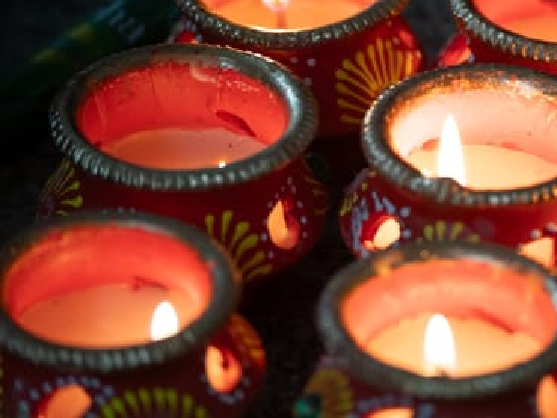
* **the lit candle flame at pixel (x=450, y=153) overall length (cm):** 1.8
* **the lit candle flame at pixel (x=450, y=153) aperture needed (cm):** 0.6
